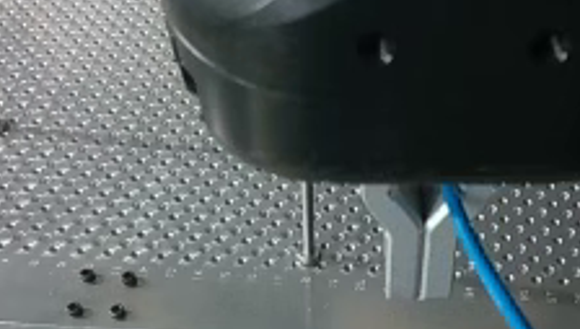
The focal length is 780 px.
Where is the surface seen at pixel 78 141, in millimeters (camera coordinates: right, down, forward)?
(-179, -19, 697)

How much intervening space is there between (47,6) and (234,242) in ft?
1.26

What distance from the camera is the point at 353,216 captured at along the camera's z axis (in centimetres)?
62.2

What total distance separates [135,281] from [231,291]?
7.1 centimetres

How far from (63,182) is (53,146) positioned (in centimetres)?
4.7

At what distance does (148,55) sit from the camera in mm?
784

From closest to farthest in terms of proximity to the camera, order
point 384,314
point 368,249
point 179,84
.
point 384,314 → point 368,249 → point 179,84

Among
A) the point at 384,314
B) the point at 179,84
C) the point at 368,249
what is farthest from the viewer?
the point at 179,84

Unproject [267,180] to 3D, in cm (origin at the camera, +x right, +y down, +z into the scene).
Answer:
(-1.8, 1.3, 65.7)

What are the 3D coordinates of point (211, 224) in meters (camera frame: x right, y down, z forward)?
(-0.062, 0.047, 0.621)

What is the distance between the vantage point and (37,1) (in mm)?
856

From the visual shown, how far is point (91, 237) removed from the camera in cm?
61.5

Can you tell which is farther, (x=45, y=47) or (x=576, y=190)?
(x=45, y=47)

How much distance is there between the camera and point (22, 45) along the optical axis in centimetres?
80.0

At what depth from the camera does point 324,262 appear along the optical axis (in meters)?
0.59

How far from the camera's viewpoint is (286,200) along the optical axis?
63.7 cm

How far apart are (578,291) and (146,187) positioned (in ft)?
1.14

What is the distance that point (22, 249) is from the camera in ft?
2.00

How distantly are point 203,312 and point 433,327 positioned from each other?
0.16 m

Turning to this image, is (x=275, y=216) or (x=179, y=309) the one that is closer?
(x=179, y=309)

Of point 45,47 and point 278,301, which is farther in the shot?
point 45,47

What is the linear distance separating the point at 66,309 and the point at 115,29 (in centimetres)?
34.3

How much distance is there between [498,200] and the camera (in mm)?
628
